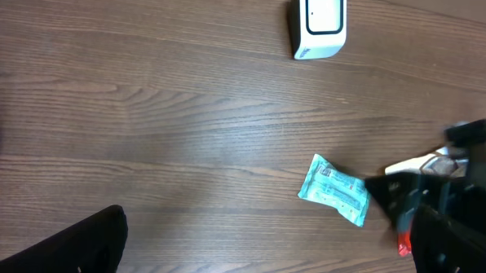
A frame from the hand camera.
(1) Could you work out how far sideways the hand must move to line up with the green packet?
Solution: Should be 12.6 centimetres to the right.
(2) How far must you still advance to be level with the green packet?
Solution: 32.4 centimetres or so.
